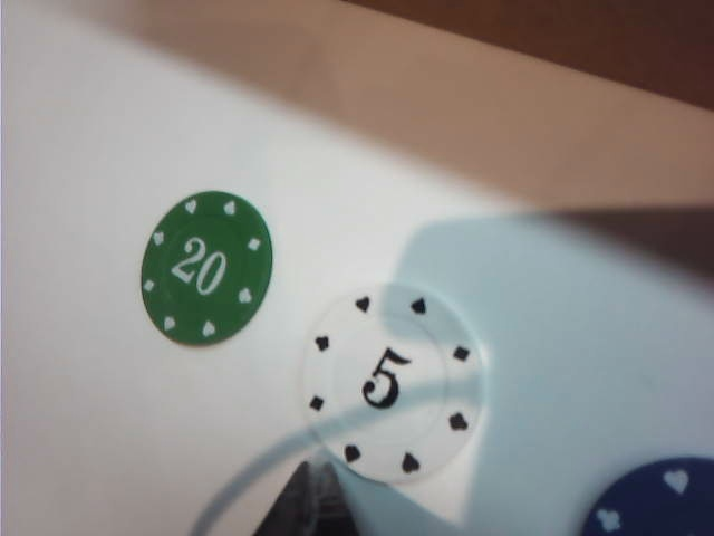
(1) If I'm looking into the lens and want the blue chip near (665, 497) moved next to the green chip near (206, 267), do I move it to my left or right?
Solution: Right
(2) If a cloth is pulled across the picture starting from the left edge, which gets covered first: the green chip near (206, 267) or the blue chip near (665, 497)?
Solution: The green chip
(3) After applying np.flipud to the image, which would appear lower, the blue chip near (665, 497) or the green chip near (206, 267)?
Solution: The green chip
